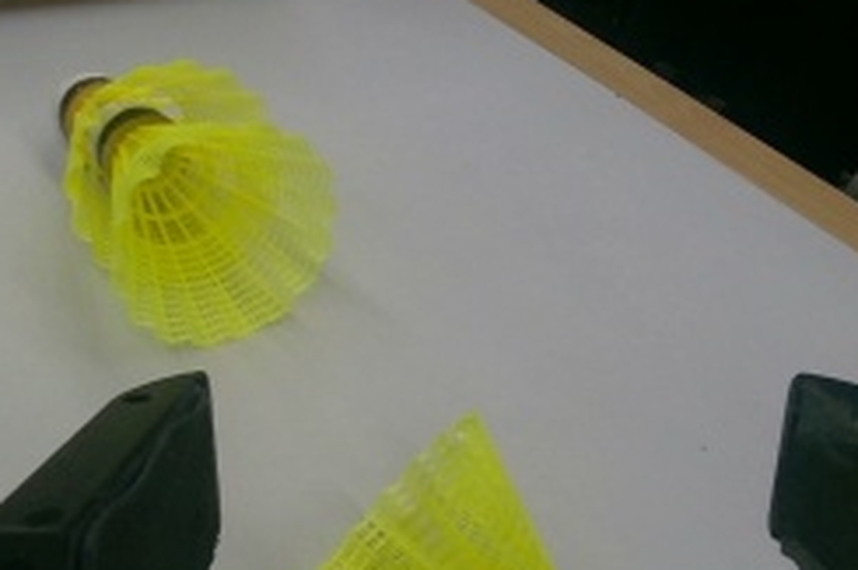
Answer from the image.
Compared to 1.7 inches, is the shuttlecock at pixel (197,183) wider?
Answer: yes
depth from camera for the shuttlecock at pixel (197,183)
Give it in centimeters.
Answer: 23.3 centimeters
